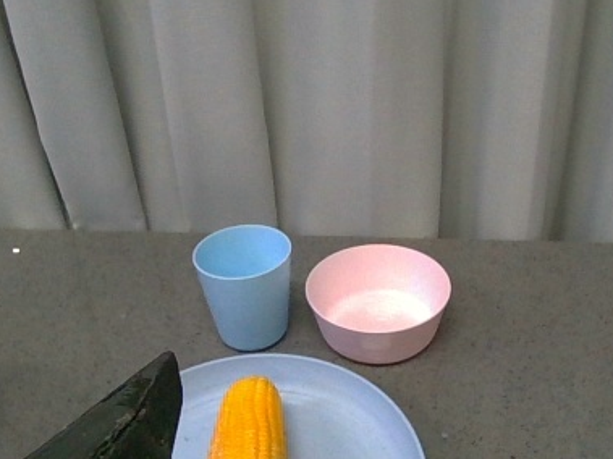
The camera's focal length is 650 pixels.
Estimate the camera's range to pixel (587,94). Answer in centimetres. 60 centimetres
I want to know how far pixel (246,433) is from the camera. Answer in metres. 0.40 metres
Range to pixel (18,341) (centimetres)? 57 centimetres
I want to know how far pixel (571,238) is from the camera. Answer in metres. 0.68 metres
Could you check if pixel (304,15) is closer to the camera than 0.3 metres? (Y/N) N
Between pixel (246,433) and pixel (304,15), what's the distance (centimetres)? 36 centimetres
